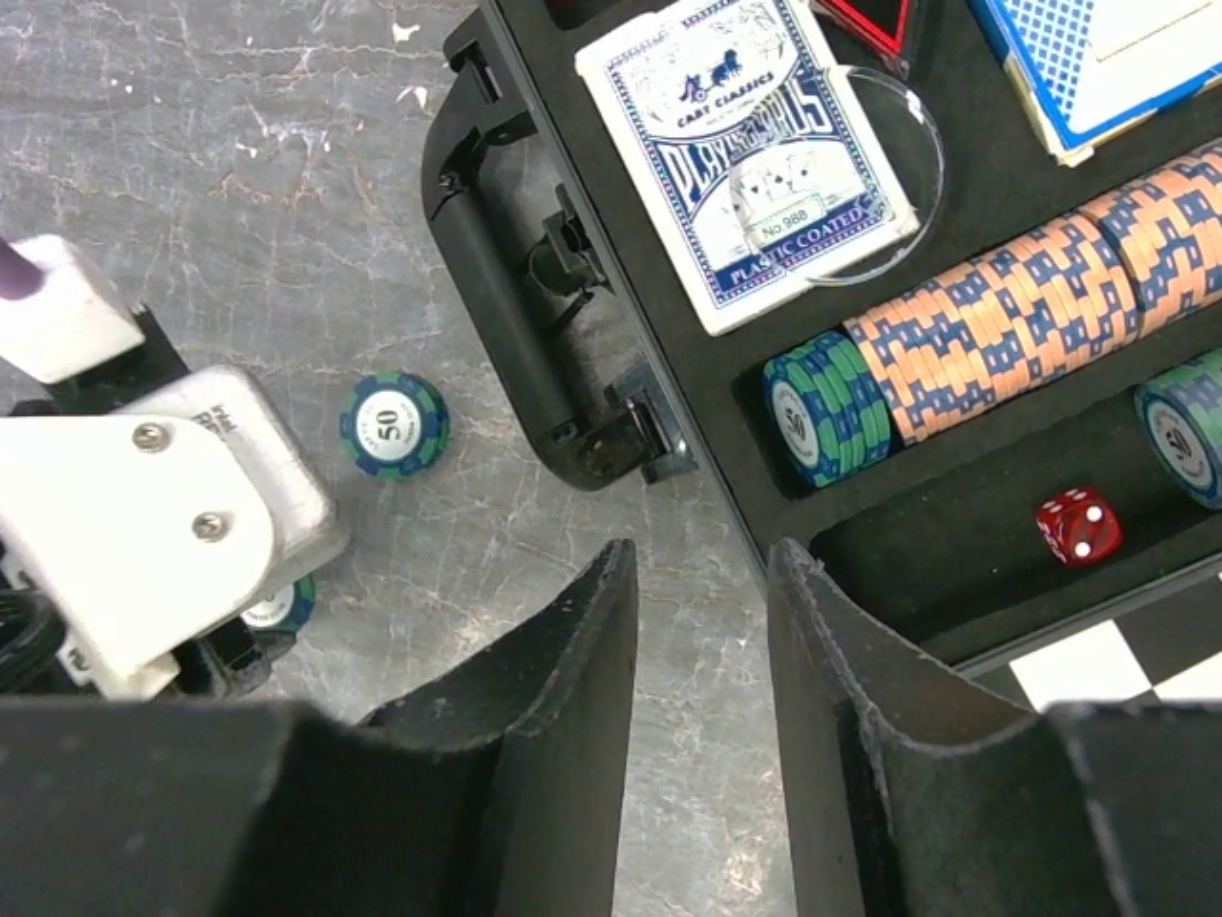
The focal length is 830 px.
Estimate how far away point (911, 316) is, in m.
0.219
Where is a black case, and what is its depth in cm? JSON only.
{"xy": [919, 533], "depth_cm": 25.7}
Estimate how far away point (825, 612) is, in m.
0.105
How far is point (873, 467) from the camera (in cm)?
23.6
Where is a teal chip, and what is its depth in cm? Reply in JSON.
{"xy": [396, 415], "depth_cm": 30.8}
